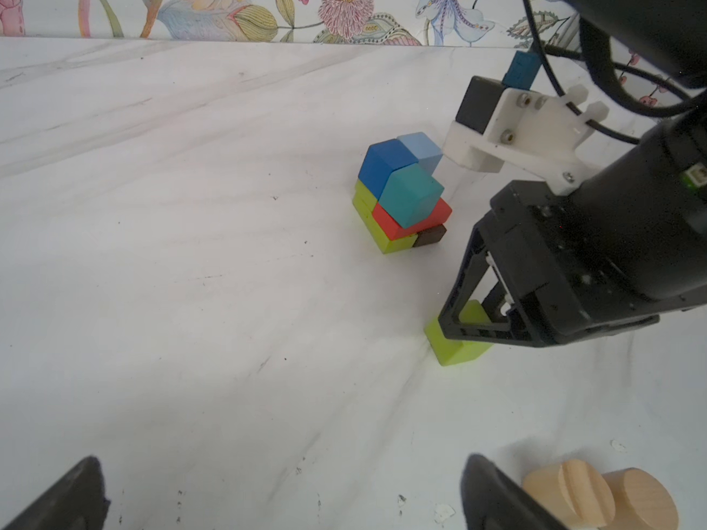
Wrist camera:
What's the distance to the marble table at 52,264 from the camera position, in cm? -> 22.0
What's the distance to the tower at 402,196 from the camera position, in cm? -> 28.8
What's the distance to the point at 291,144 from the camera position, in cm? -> 37.3
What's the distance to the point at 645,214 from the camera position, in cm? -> 16.3
